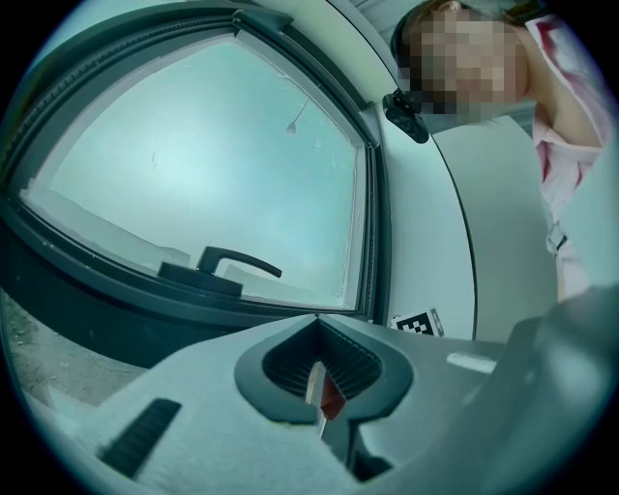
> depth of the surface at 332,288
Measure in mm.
approximately 416 mm
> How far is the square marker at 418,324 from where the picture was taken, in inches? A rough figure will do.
approximately 7 in
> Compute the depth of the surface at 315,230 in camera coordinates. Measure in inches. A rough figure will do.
approximately 15 in
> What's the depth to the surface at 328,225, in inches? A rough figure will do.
approximately 17 in
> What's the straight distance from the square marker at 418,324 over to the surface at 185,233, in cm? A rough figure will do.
approximately 39 cm
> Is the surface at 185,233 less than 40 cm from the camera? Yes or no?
yes
